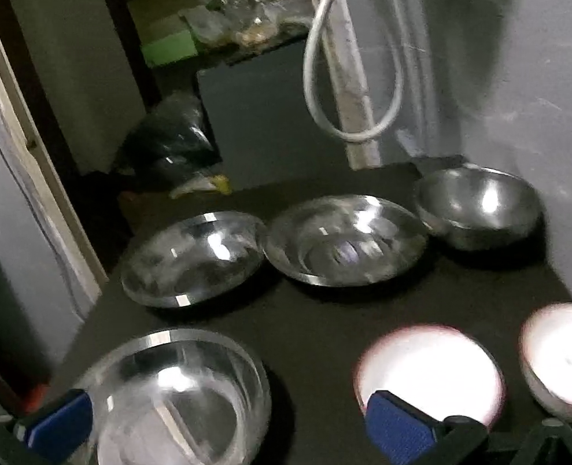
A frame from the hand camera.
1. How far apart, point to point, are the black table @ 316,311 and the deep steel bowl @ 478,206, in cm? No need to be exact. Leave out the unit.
20
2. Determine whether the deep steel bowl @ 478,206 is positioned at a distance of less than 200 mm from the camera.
no
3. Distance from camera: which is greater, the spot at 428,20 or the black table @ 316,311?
spot at 428,20
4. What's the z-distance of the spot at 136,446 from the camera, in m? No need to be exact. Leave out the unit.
0.26
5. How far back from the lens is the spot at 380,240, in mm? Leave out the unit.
436
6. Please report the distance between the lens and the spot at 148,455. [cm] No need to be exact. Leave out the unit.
25
